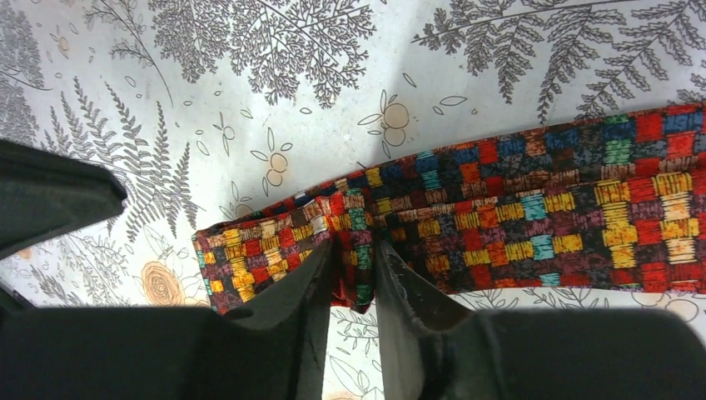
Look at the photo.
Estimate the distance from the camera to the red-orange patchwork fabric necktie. 11.3 cm.
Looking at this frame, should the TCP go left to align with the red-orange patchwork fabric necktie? No.
